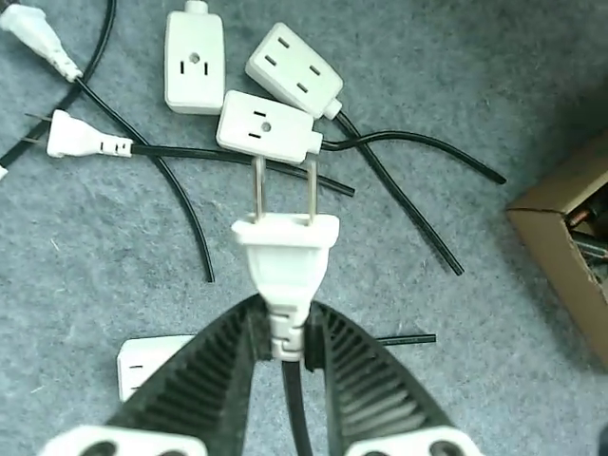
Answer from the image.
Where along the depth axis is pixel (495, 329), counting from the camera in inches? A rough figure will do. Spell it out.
Eleven inches.
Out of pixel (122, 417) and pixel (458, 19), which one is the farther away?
Pixel (458, 19).
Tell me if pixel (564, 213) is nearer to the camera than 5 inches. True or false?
False.
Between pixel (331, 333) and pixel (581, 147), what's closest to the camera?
Pixel (331, 333).
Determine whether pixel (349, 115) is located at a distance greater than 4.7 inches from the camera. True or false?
True.
